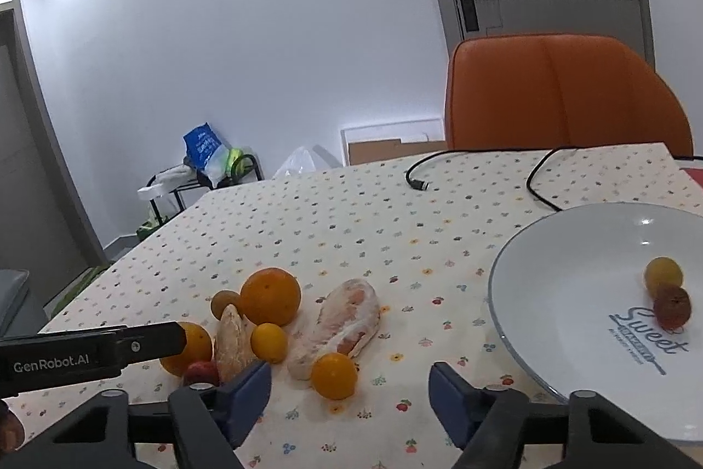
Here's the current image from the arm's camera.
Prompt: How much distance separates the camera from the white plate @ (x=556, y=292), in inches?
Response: 9.1 inches

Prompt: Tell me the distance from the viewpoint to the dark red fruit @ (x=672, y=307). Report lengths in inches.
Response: 7.0 inches

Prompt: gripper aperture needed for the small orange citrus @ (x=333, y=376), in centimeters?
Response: 2.6 centimeters

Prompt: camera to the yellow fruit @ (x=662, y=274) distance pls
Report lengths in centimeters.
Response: 19.9 centimeters

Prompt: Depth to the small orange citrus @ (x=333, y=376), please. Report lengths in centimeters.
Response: 21.2 centimeters

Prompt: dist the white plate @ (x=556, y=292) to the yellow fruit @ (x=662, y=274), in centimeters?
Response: 7.3 centimeters

